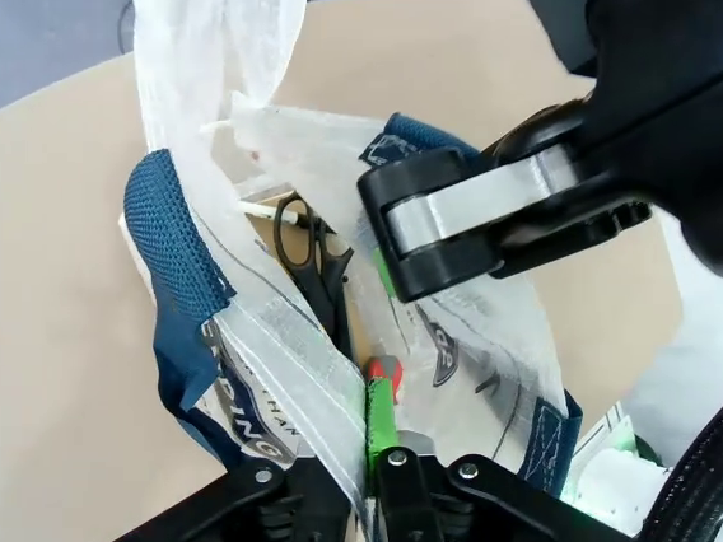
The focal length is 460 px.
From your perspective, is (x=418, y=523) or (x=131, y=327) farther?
(x=131, y=327)

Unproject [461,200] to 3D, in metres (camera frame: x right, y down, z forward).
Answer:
(0.016, -0.011, 0.071)

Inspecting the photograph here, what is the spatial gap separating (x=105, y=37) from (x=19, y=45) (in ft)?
0.99

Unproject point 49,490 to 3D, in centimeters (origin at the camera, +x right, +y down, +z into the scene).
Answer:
(-27.3, 18.6, 30.1)

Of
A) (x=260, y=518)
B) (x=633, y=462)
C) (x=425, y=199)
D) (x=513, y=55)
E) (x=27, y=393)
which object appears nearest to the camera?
(x=425, y=199)

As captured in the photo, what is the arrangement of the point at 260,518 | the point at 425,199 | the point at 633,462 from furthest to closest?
the point at 633,462
the point at 260,518
the point at 425,199

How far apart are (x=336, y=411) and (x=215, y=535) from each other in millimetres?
47

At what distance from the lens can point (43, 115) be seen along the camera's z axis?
0.33m

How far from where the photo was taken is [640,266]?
59.5cm

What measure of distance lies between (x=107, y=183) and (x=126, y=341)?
136mm

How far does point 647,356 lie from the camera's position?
0.58 m

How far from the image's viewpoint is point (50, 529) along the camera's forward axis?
29.4cm

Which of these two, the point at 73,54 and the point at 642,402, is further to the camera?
the point at 642,402

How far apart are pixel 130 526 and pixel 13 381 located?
161 mm

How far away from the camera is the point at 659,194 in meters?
0.06

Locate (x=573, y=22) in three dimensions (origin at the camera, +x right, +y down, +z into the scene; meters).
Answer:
(0.036, -0.044, 0.066)

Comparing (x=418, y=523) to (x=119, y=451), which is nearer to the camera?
(x=418, y=523)

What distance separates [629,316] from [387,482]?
60.8 cm

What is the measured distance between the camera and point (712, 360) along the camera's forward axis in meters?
1.07

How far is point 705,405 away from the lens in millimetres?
1135

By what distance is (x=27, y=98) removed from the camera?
32.7 centimetres

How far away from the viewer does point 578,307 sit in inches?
21.04

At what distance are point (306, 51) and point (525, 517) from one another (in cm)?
45.4
